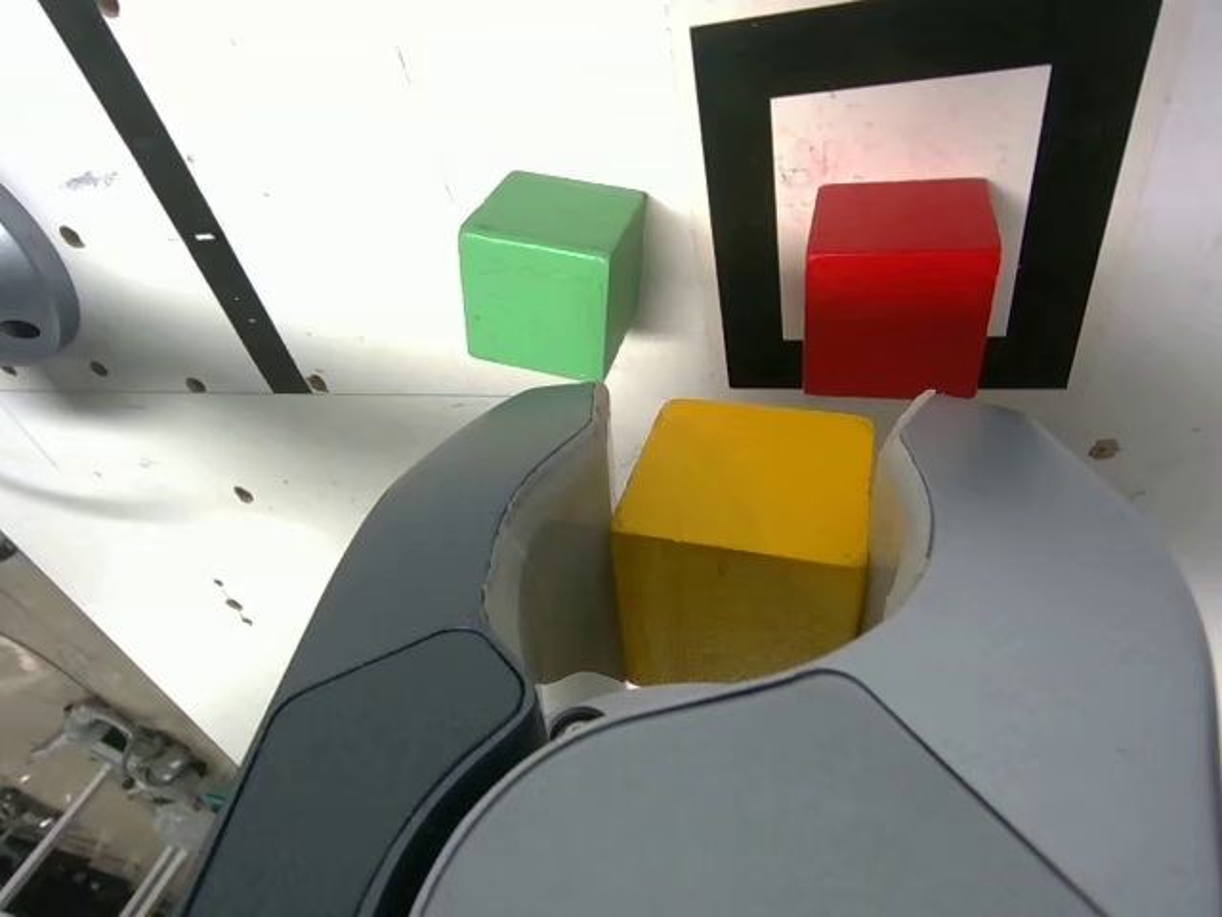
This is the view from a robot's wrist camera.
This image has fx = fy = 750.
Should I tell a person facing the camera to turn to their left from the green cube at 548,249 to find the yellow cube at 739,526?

yes

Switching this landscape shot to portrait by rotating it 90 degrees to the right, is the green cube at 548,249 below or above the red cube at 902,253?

above

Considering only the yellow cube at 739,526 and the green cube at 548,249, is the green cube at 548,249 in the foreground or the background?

the background

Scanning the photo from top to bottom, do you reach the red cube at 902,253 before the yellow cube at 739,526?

yes

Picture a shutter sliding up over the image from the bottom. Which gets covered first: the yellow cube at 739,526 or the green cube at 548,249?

the yellow cube

